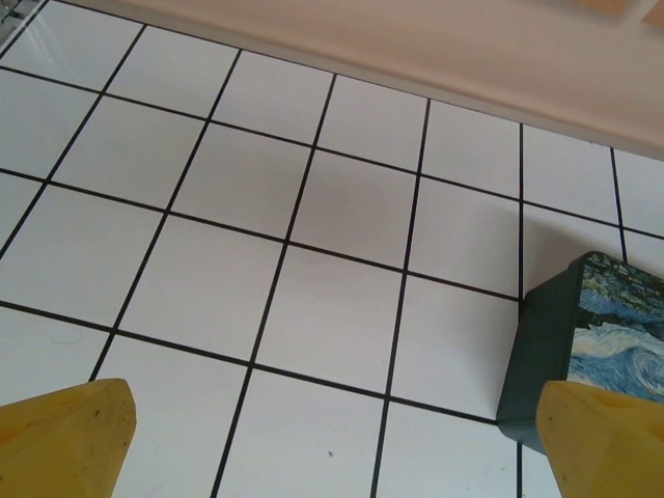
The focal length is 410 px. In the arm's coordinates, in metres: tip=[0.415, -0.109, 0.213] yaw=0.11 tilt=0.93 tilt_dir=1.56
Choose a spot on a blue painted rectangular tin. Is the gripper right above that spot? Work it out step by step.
Blue painted rectangular tin: pixel (612, 311)
Going straight down, the gripper lands at: (284, 435)
Gap right in the picture ~ 0.201 m
Gap up in the picture ~ 0.069 m
Picture right, in the arm's axes = (cos(yaw), sin(yaw)) = (cos(0.11), sin(0.11)) = (0.994, 0.110)
Picture up, in the arm's axes = (-sin(yaw), cos(yaw)) = (-0.110, 0.994)
Move = gap right * picture right + gap up * picture up = 0.201 * (0.994, 0.110) + 0.069 * (-0.110, 0.994) = (0.192, 0.091) m
Target = tip + move = (0.415, -0.109) + (0.192, 0.091) = (0.607, -0.018) m
Length of the move = sqrt(0.192**2 + 0.091**2) = 0.212 m
Lined up (within 0.02 m)? 0.212 >= 0.02, so no
